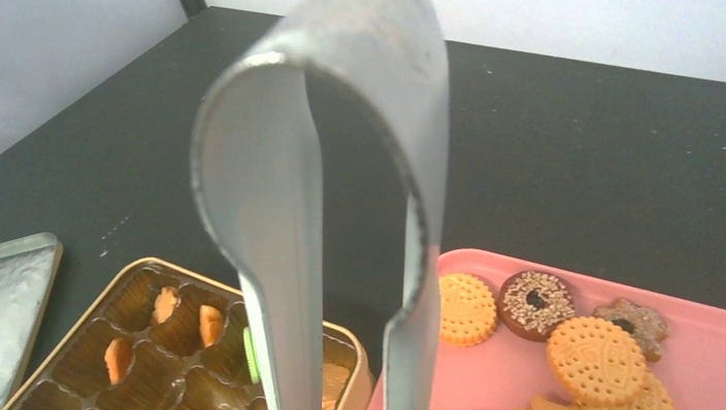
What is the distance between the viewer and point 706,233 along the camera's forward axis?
0.308 meters

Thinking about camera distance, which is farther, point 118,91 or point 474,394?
point 118,91

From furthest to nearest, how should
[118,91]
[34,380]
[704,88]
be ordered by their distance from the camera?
[118,91], [704,88], [34,380]

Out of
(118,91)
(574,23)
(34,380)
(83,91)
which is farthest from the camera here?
(83,91)

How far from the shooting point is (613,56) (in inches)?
17.96

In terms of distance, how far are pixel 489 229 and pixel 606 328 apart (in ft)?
0.354

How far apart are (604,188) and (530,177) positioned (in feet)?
0.175

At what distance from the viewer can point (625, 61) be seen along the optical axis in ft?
1.486

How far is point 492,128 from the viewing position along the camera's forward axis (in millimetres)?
412

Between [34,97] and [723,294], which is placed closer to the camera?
[723,294]

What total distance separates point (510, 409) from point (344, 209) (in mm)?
191

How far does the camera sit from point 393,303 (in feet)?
1.011

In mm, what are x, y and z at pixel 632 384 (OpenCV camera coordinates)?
(136, 91, 230)

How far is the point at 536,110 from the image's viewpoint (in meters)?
0.418

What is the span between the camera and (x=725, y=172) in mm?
340

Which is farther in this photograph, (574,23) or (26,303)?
(574,23)

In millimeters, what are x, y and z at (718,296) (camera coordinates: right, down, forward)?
(215, 55, 279)

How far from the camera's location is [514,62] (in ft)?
1.556

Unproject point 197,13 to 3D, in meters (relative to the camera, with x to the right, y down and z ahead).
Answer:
(-0.268, -0.310, 0.707)

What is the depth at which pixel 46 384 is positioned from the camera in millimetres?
249

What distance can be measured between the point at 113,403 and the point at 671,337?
32.0 centimetres

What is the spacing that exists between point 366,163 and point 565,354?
22.7 centimetres

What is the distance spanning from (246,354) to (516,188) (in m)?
0.237
